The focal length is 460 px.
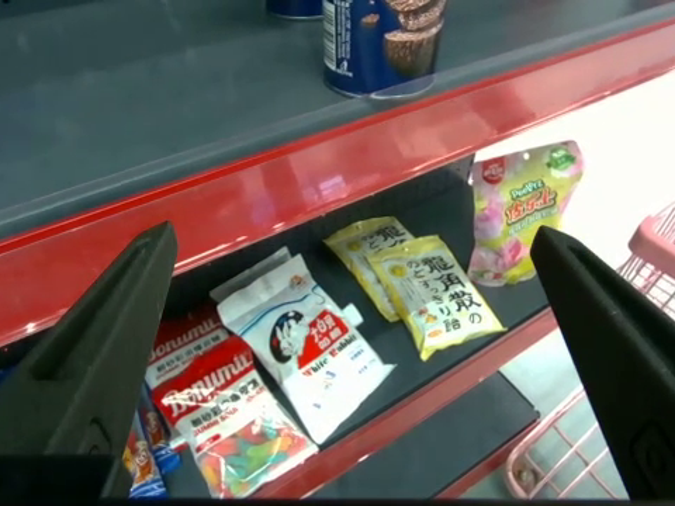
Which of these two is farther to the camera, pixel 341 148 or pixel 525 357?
pixel 525 357

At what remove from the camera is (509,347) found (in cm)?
65.2

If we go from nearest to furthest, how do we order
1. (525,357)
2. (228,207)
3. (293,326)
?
(228,207) → (293,326) → (525,357)

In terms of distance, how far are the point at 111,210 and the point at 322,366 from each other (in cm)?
40.9

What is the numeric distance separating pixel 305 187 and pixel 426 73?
9.1 cm

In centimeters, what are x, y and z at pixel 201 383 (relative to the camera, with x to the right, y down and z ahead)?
(-15.6, 15.1, 52.7)

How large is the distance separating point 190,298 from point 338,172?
1.529 feet

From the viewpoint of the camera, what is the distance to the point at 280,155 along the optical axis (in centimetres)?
22.5

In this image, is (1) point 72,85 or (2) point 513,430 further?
(2) point 513,430

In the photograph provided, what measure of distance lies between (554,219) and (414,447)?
49.9cm

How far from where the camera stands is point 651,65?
0.357m

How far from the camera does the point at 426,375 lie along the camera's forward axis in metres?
0.596

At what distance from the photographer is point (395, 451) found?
34.56 inches

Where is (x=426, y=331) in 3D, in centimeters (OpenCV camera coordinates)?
(11.9, 10.4, 61.5)

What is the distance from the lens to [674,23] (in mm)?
357

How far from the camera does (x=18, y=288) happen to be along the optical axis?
18.4cm

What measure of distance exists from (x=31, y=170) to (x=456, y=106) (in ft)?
0.736

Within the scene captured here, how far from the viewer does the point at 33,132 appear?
24.1cm

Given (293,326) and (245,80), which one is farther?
(293,326)

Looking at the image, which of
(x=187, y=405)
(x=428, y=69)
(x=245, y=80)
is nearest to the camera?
(x=428, y=69)

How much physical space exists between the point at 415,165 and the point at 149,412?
439 mm

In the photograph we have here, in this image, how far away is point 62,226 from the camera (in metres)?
0.186

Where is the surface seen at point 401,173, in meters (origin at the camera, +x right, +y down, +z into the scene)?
(0.037, -0.045, 0.264)
